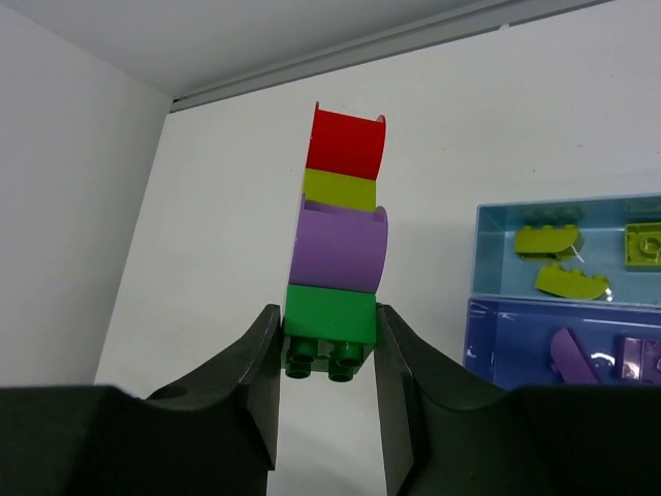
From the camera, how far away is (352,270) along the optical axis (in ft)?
0.462

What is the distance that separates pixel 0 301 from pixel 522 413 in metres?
0.998

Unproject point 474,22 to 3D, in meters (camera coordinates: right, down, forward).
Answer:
(0.156, -0.264, 0.460)

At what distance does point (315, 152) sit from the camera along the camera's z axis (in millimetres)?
174

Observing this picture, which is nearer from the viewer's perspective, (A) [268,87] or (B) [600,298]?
(B) [600,298]

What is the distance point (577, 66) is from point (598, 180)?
0.117 metres

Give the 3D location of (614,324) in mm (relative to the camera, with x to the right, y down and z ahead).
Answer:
(212, 55, 310)

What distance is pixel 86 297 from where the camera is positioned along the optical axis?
0.888 metres

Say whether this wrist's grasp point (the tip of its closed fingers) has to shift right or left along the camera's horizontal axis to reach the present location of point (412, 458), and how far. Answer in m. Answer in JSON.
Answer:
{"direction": "right", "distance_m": 0.017}

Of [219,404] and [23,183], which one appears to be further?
[23,183]

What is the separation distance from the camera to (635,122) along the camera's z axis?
336mm

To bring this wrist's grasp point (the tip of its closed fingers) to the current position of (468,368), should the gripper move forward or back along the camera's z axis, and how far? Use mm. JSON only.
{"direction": "forward", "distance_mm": 162}

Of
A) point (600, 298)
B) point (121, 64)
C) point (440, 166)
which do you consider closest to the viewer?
point (600, 298)

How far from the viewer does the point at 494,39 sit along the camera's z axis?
436 mm

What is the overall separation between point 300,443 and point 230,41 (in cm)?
63.0

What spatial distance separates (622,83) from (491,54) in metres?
0.136

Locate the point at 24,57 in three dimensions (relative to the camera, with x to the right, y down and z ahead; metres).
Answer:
(-0.605, -0.377, 0.776)

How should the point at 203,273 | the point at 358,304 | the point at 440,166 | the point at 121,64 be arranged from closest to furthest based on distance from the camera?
the point at 358,304 < the point at 440,166 < the point at 203,273 < the point at 121,64

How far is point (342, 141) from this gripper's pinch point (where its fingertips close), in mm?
74

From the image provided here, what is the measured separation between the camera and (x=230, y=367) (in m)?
0.087

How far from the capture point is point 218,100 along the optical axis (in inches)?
30.73

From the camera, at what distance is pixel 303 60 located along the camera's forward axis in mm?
646

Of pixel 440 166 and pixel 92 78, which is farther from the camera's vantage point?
pixel 92 78

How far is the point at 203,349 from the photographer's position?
0.622m

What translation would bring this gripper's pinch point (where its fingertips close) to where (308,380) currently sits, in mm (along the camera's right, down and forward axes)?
(-33, 131, 336)

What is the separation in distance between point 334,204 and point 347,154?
26 mm

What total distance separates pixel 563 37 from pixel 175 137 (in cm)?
72.2
